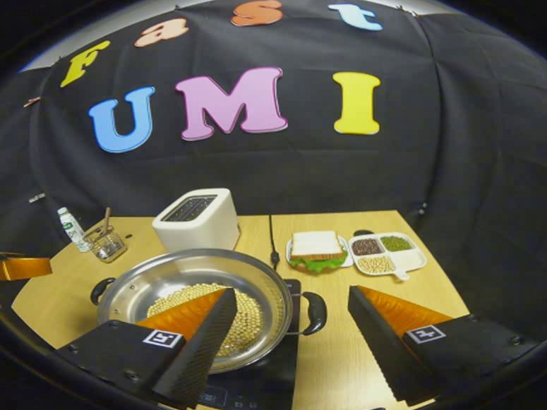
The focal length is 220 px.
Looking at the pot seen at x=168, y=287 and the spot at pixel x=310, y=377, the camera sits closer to the spot at pixel x=310, y=377.
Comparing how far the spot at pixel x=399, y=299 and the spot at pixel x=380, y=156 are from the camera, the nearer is the spot at pixel x=399, y=299.
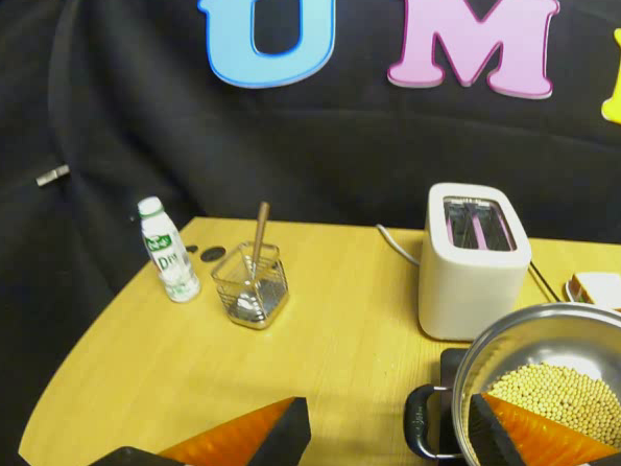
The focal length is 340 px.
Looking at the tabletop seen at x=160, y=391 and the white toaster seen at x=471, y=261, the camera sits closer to the white toaster.
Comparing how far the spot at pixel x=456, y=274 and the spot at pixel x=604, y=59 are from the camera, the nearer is the spot at pixel x=456, y=274.
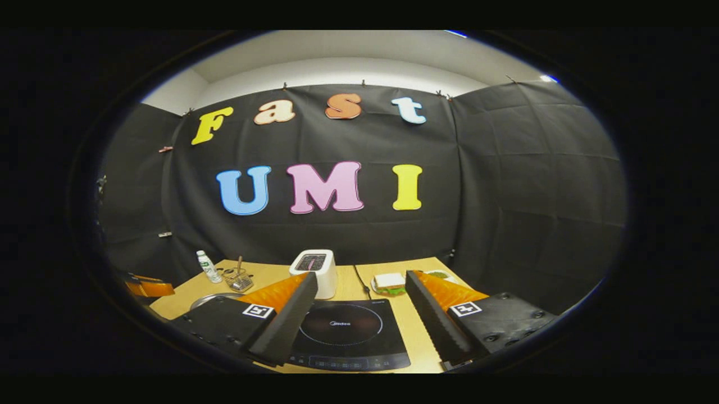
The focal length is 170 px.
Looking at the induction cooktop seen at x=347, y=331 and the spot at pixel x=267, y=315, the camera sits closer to the spot at pixel x=267, y=315.
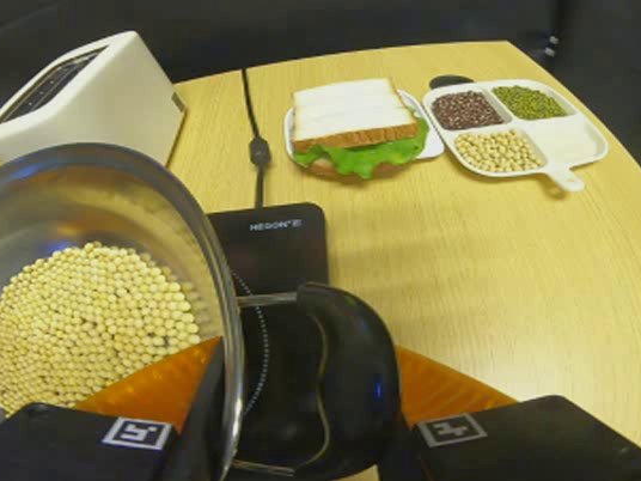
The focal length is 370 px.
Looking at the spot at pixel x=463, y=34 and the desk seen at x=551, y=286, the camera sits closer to the desk seen at x=551, y=286.
